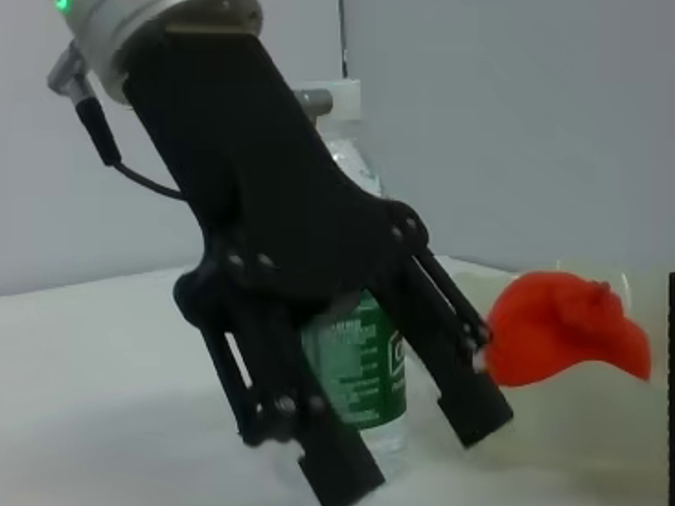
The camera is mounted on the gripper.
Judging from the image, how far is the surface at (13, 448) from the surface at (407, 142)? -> Estimated: 50.6 cm.
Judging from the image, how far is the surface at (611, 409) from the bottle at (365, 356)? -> Estimated: 10.4 cm.
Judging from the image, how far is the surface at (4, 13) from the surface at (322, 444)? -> Estimated: 65.5 cm.
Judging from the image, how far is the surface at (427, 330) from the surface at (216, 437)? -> Estimated: 21.6 cm.
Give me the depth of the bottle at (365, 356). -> About 47.3 cm.
